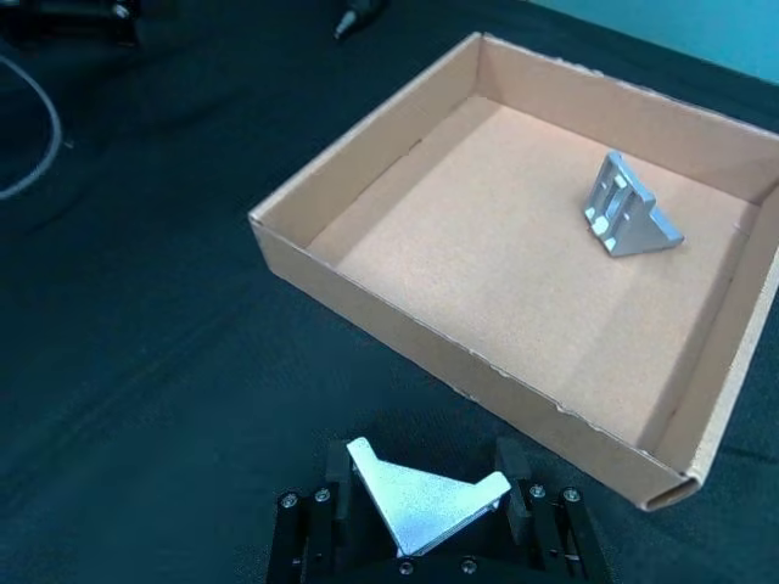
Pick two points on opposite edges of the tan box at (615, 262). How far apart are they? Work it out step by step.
True size ≈ 20.3 cm
Opposite edges: (375, 111), (753, 349)
Size in pixels = √((753 - 375)² + (349 - 111)²) = 447 px
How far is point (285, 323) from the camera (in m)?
0.23
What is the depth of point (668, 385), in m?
0.21
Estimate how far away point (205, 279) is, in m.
0.25
